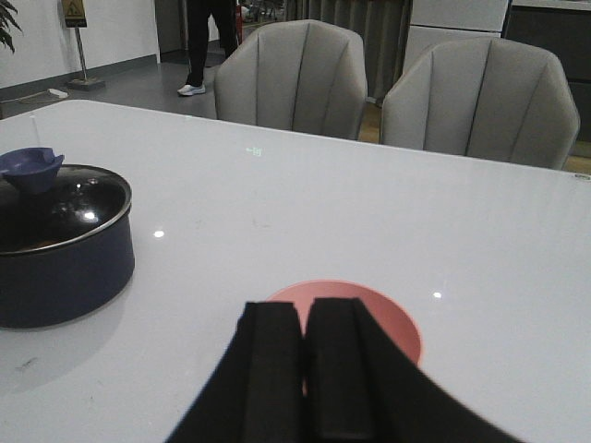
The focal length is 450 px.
pixel [46, 413] depth from viewpoint ... 35.4 cm
pixel [289, 105] depth from viewpoint ... 146.1 cm
pixel [282, 25] depth from viewpoint ... 142.0 cm
pixel [89, 426] depth from viewpoint ... 34.5 cm
pixel [196, 157] depth from viewpoint ... 82.8 cm
pixel [493, 229] depth from viewpoint ... 63.3 cm
pixel [148, 415] distance from lens ... 35.5 cm
